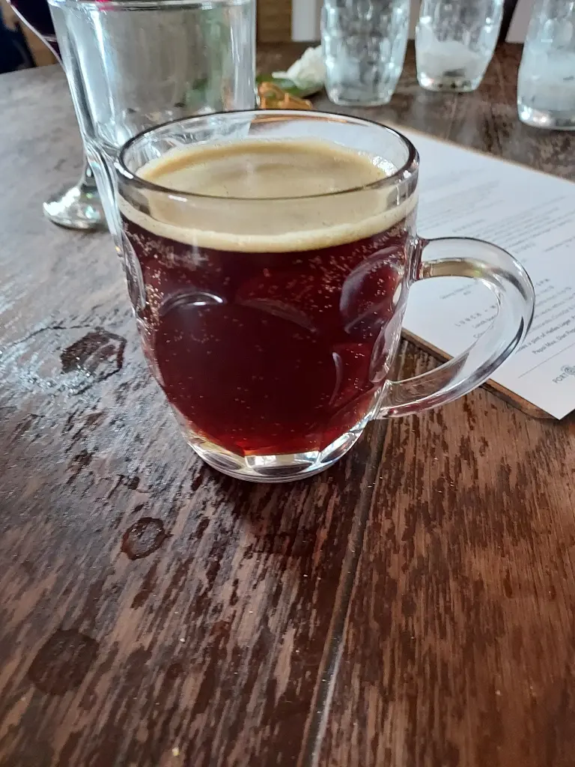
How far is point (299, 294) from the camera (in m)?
0.150
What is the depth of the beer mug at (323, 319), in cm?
20.1
